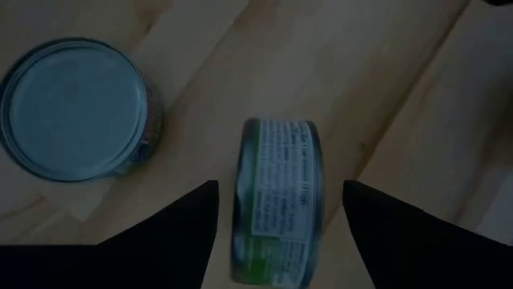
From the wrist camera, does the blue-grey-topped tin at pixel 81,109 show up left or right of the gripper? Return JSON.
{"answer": "left"}

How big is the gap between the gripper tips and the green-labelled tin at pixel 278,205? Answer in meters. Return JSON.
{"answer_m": 0.025}

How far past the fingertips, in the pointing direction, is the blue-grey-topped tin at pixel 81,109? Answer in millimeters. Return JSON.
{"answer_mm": 47}

